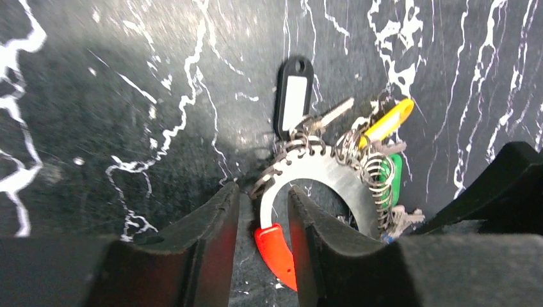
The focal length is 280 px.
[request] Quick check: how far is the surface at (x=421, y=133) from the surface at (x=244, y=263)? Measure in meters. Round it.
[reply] Best guess: 0.17 m.
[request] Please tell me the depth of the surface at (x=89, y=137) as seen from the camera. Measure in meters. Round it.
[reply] The depth is 0.12 m.
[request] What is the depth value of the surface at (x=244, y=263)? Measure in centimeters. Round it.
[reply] The depth is 18 cm.
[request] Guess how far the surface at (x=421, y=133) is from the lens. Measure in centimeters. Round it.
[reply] The depth is 22 cm.
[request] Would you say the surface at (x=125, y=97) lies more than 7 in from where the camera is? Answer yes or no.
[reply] No.
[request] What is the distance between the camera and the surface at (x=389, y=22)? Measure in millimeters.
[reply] I'd estimate 175 mm.
